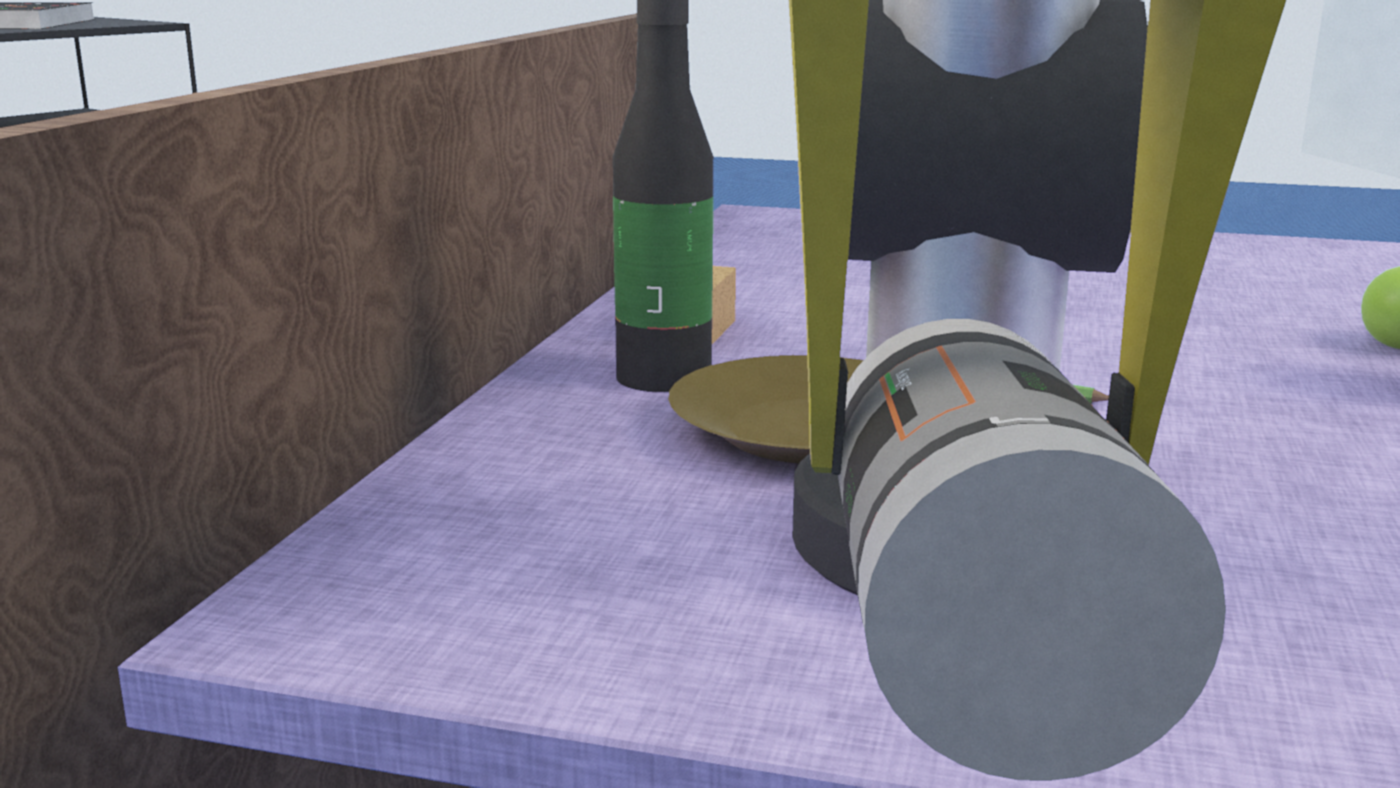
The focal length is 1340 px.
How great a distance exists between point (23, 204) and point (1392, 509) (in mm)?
626

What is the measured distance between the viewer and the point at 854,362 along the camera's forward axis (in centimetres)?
80.3

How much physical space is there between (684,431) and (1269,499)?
0.304 metres

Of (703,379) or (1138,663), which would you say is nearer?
(1138,663)

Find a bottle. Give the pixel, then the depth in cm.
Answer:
(1018,560), 20.7 cm

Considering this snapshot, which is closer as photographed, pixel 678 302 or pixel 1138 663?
pixel 1138 663

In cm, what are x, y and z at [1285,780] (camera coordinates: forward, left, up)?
(44.2, -19.4, -12.8)

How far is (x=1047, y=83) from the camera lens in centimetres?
49.1

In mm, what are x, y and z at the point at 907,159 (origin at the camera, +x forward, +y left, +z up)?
(504, -78, 88)

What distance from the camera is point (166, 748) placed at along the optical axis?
2.077 feet

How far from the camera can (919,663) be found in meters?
0.212

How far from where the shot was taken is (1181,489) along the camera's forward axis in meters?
0.673

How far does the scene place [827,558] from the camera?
1.860 feet

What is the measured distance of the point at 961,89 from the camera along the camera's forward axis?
1.627 ft

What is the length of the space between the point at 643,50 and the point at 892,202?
29.7 centimetres

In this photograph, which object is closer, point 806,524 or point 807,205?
point 807,205

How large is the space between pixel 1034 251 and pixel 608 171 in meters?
0.709

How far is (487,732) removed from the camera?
47.3 centimetres
